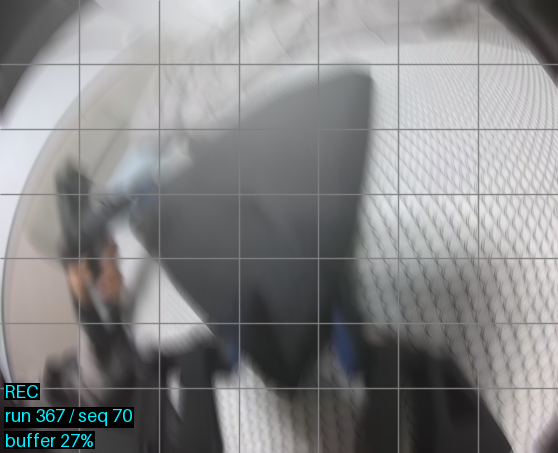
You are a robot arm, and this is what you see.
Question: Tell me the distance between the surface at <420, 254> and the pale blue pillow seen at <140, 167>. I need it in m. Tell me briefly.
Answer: The distance is about 0.937 m.

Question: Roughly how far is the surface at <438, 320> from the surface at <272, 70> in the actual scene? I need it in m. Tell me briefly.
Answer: That's roughly 0.587 m.

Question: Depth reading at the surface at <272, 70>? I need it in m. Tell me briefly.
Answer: 0.420 m.

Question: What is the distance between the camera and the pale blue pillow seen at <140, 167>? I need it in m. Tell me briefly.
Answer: Approximately 0.685 m.

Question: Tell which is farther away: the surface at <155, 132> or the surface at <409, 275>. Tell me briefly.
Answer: The surface at <155, 132> lies farther out.

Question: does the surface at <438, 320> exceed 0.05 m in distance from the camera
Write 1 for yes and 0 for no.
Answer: 1

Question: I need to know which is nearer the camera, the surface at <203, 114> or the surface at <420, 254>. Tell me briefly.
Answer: The surface at <420, 254> is nearer.

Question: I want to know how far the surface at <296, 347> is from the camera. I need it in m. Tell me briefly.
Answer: The surface at <296, 347> sits about 0.118 m away.

